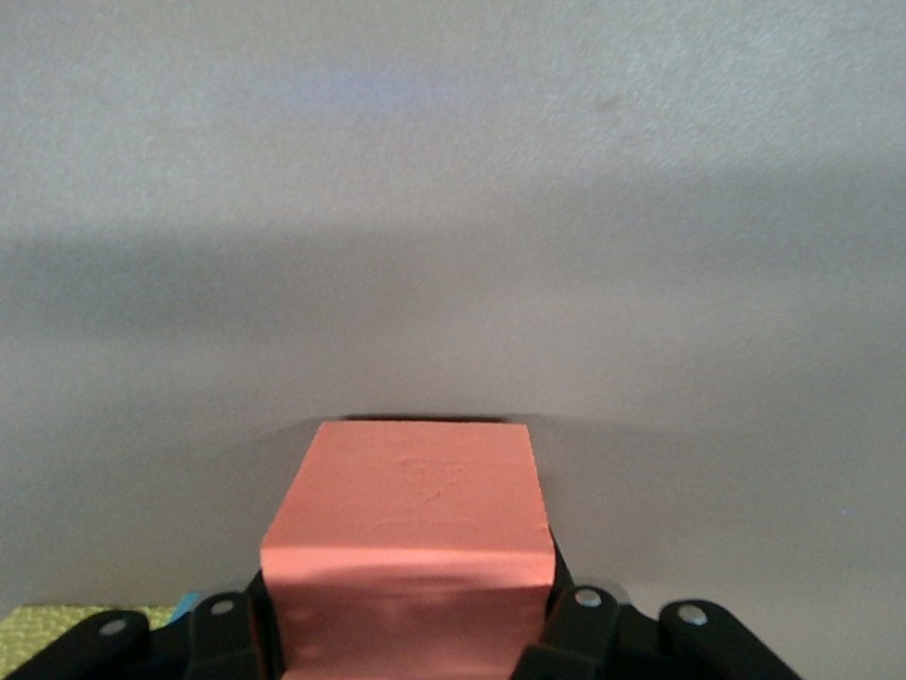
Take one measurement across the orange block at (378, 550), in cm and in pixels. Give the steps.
True size ≈ 6.0 cm
Edges: (262, 550), (552, 550)
Size in the image = 552 - 262 = 290 px
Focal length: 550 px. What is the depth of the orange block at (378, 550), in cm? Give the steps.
Distance from the camera = focal length * true size / size in the image = 550 * 6.0 / 290 = 11.4 cm
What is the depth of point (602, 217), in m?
0.160
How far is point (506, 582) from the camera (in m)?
0.113
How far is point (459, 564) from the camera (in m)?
0.111
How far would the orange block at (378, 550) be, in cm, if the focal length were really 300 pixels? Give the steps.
Distance from the camera = focal length * true size / size in the image = 300 * 6.0 / 290 = 6.2 cm
